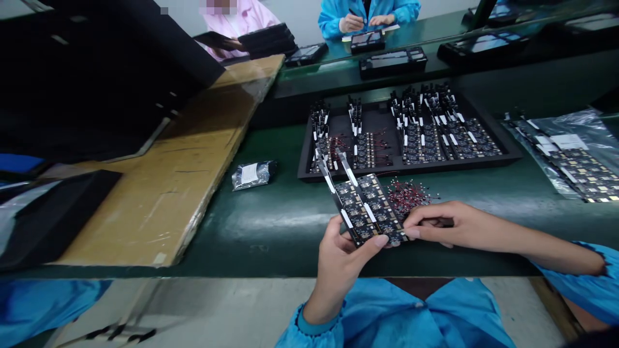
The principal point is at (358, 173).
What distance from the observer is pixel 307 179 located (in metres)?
0.34

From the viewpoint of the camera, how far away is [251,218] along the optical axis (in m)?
0.34

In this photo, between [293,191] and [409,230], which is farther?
[293,191]

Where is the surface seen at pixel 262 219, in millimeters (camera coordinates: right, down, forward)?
(-208, 134, 329)

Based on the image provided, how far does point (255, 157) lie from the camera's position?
0.45m

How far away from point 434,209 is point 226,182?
499 millimetres

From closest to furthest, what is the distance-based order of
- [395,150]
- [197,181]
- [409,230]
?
[409,230] → [395,150] → [197,181]

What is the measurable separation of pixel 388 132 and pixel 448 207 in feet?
0.88

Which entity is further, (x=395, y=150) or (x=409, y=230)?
(x=395, y=150)

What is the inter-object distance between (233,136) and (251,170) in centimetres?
21.5

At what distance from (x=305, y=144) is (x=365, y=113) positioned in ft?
0.67

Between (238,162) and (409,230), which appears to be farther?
(238,162)

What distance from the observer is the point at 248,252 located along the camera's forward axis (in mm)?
299

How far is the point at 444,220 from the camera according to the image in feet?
0.73

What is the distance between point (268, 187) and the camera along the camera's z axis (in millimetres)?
370

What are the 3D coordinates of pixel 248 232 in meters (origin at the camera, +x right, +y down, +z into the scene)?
(-0.231, 0.167, 0.321)

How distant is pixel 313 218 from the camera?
0.31 m

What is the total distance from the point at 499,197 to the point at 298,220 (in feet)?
1.28

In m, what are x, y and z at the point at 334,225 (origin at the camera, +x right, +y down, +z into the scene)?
(-0.035, 0.106, 0.228)

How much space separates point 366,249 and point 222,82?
1052 millimetres

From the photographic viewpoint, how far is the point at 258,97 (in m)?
0.59

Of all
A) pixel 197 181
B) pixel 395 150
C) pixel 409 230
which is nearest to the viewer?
pixel 409 230

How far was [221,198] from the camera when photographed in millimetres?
385
